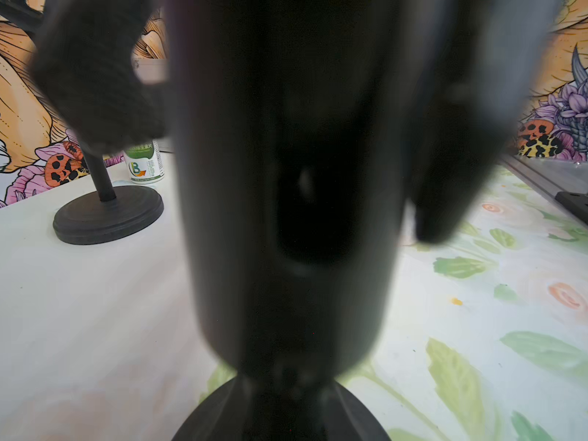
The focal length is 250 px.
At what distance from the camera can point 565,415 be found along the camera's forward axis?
0.475 feet

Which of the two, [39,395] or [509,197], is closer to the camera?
[39,395]

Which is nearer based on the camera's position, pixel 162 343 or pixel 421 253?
pixel 162 343

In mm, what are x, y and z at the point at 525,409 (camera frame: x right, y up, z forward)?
(130, -100, 147)

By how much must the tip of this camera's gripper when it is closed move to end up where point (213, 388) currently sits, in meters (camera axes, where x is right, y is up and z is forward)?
(-0.046, -0.047, 0.053)

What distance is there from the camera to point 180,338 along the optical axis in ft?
0.577

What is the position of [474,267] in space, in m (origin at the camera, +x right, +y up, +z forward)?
(0.173, -0.042, 0.245)

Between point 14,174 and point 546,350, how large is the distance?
2.099 feet

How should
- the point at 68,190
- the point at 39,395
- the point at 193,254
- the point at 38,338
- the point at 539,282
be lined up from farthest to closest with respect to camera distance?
the point at 68,190
the point at 539,282
the point at 38,338
the point at 39,395
the point at 193,254

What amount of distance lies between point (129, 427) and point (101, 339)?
0.069 m

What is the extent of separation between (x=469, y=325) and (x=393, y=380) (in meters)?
0.080

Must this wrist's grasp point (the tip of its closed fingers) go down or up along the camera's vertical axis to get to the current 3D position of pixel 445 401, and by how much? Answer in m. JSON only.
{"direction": "down", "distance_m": 0.050}

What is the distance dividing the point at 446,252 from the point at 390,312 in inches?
4.39

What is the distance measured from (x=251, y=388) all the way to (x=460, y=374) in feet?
0.508

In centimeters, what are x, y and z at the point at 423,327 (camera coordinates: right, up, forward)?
(9.6, -7.4, 18.9)

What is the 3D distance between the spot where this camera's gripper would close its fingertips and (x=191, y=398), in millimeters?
90

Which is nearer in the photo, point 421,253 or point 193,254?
point 193,254

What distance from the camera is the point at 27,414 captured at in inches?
5.36

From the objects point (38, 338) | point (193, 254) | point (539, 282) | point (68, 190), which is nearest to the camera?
point (193, 254)

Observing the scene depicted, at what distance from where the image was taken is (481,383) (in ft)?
0.516

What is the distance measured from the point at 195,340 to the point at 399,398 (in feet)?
0.444

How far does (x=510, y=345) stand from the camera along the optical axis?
179mm

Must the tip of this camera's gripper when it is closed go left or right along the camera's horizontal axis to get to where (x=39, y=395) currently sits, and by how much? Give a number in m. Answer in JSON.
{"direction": "left", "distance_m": 0.148}

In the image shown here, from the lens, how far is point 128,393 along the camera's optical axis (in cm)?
14.6

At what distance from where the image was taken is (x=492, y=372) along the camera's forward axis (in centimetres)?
16.3

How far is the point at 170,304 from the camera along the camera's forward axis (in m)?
0.201

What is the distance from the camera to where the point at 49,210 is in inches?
12.52
